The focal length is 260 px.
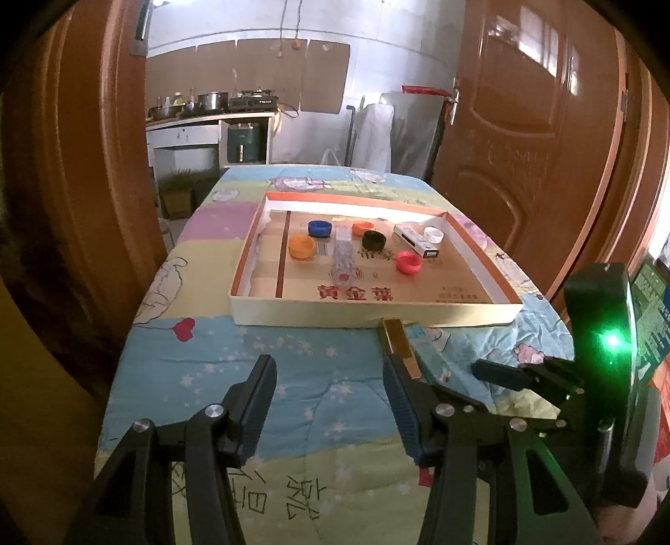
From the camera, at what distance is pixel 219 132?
4.500 feet

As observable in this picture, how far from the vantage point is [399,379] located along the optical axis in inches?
3.66

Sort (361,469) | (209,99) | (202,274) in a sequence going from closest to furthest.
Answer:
(361,469) → (202,274) → (209,99)

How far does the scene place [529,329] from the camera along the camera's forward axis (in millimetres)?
250

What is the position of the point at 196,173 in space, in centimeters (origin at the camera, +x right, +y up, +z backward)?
(-103.4, 76.6, -165.8)

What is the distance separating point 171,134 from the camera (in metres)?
1.260

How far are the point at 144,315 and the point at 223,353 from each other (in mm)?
96

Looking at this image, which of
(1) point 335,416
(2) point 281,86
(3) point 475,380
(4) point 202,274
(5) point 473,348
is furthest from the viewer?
(2) point 281,86

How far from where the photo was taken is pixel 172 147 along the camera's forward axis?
1.484 meters

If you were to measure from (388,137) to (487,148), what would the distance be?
755mm

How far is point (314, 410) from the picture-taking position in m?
0.158

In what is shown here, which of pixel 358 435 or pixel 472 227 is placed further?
pixel 472 227

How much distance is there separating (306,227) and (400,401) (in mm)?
290

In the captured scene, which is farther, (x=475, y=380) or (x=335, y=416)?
(x=475, y=380)

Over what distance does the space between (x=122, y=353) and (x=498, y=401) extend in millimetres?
328

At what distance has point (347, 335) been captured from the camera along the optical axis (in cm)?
21.4

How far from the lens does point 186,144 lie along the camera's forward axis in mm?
1345

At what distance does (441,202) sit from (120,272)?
2.035 feet

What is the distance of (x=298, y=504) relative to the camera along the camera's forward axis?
0.341ft

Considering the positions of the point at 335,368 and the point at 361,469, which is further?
the point at 335,368

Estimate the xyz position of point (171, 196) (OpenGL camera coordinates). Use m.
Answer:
(-1.173, 0.577, -1.547)

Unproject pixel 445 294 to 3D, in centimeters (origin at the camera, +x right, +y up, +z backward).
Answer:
(12.6, -2.3, -27.5)

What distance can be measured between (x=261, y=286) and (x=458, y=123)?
1.120m
